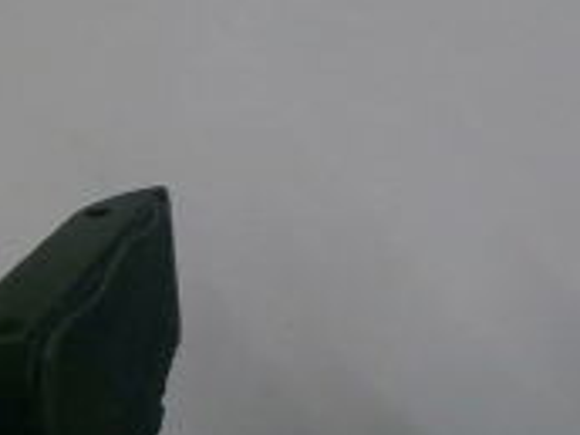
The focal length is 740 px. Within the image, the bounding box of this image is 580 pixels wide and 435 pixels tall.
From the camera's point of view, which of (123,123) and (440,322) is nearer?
(440,322)

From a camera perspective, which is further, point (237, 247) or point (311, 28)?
point (311, 28)

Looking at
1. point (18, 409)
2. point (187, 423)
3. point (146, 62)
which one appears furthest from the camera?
point (146, 62)

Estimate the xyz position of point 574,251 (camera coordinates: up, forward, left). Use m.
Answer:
(-0.008, 0.162, -0.065)

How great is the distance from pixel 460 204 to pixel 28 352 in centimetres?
11.9

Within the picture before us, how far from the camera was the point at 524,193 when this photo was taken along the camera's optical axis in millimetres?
171

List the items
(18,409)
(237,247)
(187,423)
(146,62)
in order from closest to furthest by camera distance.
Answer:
(18,409), (187,423), (237,247), (146,62)

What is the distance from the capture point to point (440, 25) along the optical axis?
0.685 ft

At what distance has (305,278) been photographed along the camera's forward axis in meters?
0.15

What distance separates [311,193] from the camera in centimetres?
16.4

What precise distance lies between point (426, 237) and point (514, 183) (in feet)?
0.10

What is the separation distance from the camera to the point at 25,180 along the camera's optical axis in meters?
0.16

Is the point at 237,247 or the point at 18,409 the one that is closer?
the point at 18,409

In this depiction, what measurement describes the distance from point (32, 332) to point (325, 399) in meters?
0.08

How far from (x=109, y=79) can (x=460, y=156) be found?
0.09 m

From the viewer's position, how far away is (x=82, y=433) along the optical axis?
0.07m

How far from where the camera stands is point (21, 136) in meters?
0.16

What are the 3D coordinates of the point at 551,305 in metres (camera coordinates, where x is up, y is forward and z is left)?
(-0.019, 0.152, -0.056)

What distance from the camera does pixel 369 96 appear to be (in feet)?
0.61

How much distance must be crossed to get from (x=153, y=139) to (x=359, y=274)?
0.182 feet

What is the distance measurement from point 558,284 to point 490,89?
63 mm

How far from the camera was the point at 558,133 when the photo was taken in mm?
186

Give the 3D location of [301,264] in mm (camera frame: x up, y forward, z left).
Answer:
(-9, 151, -3)
